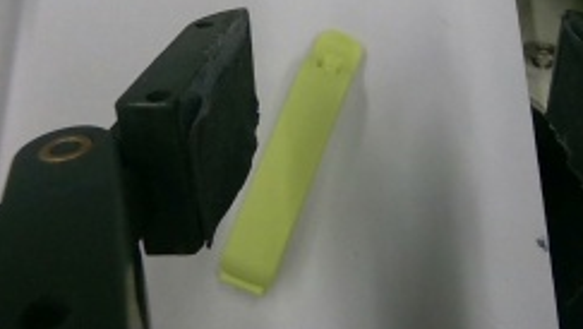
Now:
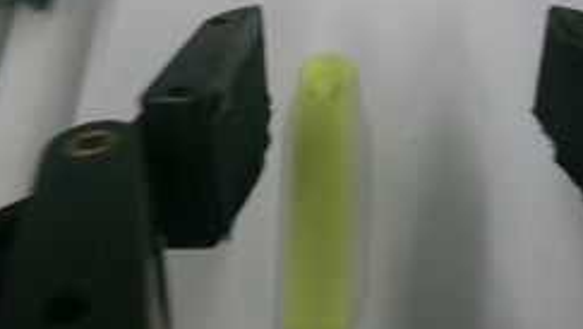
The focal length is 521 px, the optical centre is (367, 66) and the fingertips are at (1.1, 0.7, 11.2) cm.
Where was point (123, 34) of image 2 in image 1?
[50, 12]
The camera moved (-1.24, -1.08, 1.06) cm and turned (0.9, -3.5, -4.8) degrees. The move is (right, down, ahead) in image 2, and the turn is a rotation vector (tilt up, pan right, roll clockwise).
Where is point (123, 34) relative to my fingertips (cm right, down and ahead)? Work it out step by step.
Same point in image 1: (50, 12)
Lens distortion: small
Corrected for the turn = (50, 12) rotated by (-0.9, 3.5, 4.8) degrees = (98, -2)
Disparity in y = -2 - 34 = -36 px
Pixels from centre = -2 - 66 = -68 px
Depth = (focal length · move down - pixels from centre · move ahead) / disparity = (521 · (-1.08) - (-68) · 1.06) / (-36) = (-562.68 - (-72.08)) / (-36) = -490.6 / (-36) = 13.6 cm
Right of the camera = (x - centre x) · depth / focal length = (123 - 367) · 13.6 / 521 = -6.4 cm
Down from the camera = (y - centre y) · depth / focal length = (34 - 66) · 13.6 / 521 = -0.8 cm
From the fingertips = (right, down, depth) - fingertips = (-6.4, -0.8, 13.6) - (1.1, 0.7, 11.2) = (-7.5, -1.5, 2.4) cm
Would the fingertips close on that exact spot? no
